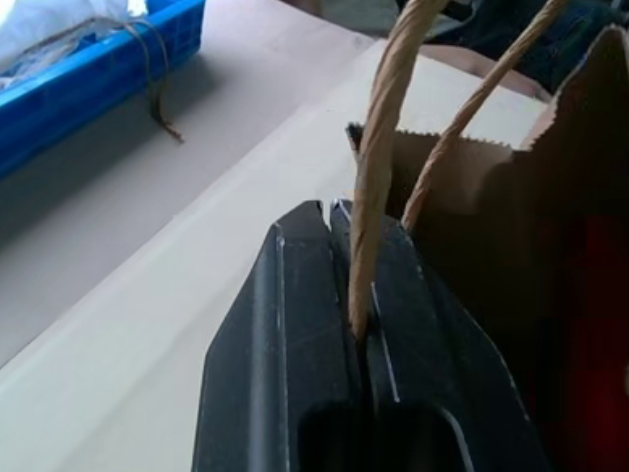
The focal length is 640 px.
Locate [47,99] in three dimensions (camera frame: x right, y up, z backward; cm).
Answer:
(-17.0, 8.7, -39.1)

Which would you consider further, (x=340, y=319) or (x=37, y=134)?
(x=37, y=134)

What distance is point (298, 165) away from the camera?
1.540 ft

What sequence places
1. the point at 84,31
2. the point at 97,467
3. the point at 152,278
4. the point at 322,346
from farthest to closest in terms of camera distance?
the point at 84,31, the point at 152,278, the point at 97,467, the point at 322,346

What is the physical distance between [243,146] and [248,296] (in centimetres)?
41.0

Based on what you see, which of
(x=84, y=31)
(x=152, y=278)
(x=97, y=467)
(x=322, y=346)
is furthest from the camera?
(x=84, y=31)

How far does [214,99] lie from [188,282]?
7.95 inches

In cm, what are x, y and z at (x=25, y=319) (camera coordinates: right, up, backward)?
(-14.7, -4.2, -31.7)

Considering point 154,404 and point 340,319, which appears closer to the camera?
point 340,319

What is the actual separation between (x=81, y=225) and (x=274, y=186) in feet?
0.440

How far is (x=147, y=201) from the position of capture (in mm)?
404

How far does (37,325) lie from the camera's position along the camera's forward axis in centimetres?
31.6

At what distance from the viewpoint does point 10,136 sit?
374 mm

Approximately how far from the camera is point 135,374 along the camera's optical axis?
1.018 feet

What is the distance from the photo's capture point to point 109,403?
11.62 inches

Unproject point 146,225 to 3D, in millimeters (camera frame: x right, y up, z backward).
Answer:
(-104, 7, -388)

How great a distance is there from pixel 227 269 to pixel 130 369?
0.089 m

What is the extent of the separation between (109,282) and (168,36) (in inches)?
9.23

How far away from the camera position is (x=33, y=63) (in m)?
0.392

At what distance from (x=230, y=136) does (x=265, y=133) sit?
30 mm

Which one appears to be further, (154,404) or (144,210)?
(144,210)

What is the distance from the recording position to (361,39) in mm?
688

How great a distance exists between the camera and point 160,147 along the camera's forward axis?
0.448 metres
